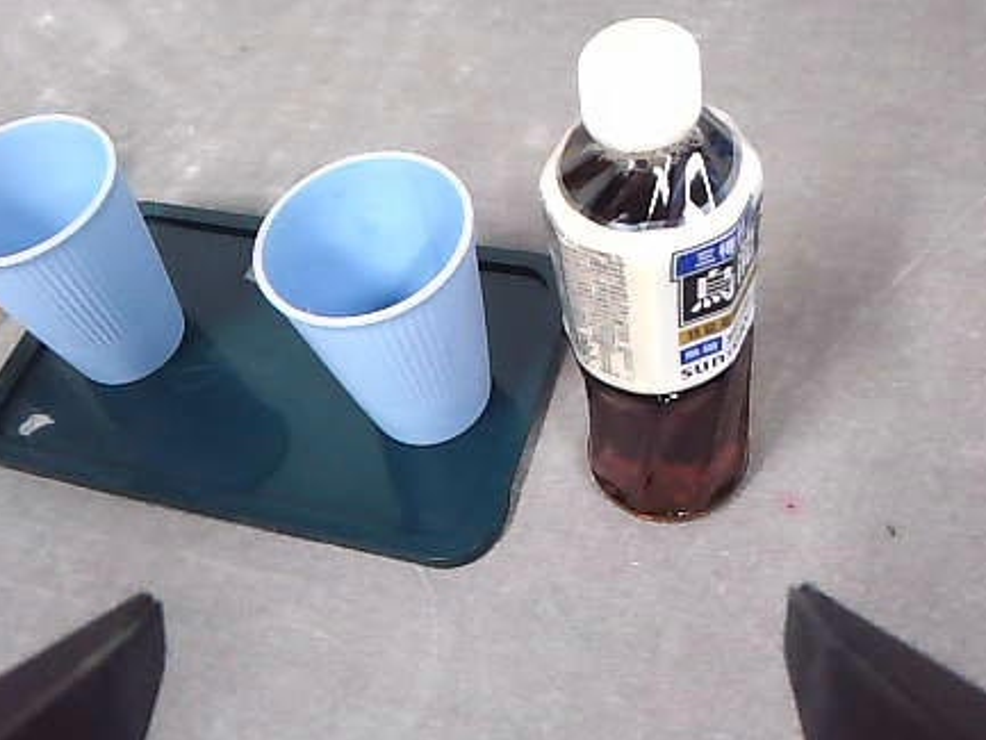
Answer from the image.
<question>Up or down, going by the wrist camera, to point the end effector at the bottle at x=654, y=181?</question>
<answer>up</answer>
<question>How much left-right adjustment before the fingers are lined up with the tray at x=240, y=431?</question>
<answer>106 mm to the left</answer>
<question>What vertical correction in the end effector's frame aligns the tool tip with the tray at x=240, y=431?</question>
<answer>120 mm down</answer>
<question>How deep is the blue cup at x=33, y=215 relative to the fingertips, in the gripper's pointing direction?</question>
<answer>about 357 mm</answer>
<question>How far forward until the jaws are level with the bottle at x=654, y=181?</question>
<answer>about 167 mm</answer>
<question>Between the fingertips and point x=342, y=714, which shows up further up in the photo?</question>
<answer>the fingertips</answer>
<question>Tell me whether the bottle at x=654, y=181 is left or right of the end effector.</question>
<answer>right</answer>
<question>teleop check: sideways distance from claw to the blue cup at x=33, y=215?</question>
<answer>199 mm to the left</answer>
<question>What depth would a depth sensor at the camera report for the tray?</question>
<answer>about 467 mm</answer>
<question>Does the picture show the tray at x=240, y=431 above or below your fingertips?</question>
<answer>above</answer>
